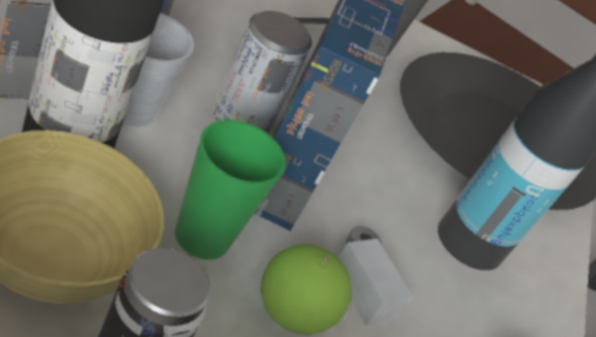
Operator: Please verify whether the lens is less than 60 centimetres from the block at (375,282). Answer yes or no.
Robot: no
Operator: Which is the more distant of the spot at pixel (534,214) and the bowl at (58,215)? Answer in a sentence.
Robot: That would be the spot at pixel (534,214).
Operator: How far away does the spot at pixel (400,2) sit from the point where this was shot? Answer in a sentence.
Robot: That's 85.2 centimetres.
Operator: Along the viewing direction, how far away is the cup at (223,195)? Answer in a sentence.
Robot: I'd estimate 74.3 centimetres.
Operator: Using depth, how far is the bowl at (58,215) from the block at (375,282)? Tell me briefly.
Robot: Roughly 28.6 centimetres.
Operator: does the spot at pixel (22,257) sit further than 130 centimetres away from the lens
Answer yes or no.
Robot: no
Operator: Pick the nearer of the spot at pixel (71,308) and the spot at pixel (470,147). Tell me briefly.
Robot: Should be the spot at pixel (71,308).
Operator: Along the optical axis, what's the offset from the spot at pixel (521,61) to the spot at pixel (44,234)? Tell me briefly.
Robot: -122.1 centimetres, approximately.
